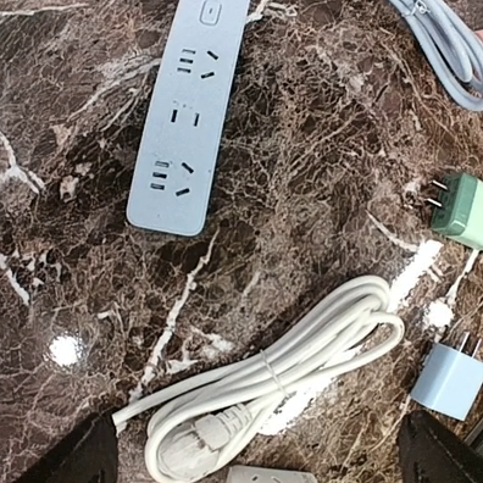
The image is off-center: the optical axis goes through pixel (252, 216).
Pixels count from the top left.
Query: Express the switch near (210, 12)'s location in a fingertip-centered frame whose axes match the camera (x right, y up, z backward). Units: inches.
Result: -1.1, 7.0, -5.6
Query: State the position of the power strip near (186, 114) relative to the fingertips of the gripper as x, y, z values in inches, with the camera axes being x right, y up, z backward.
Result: -1.6, 4.4, -5.4
